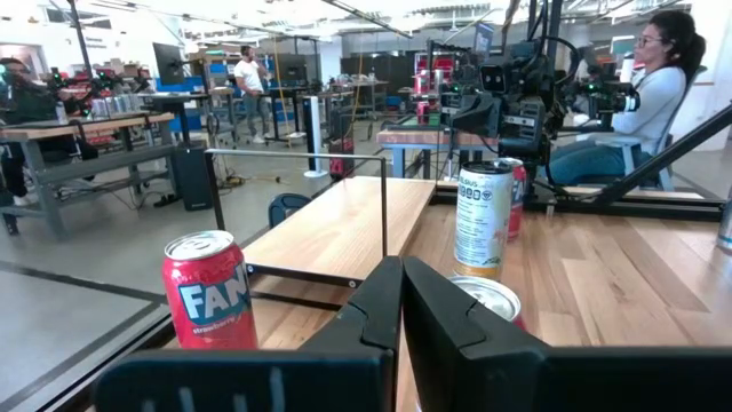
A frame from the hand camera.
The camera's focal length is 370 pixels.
Taken left-right from the claw, the red can at pixel (204, 274) is located 13.9 cm to the left.
Only counting the approach direction, the red can at pixel (204, 274) is forward of the fingertip plane by 15.6 cm.
The TCP, moving up or down in the tool frame to center on the red can at pixel (204, 274), needs to go 9.0 cm down.
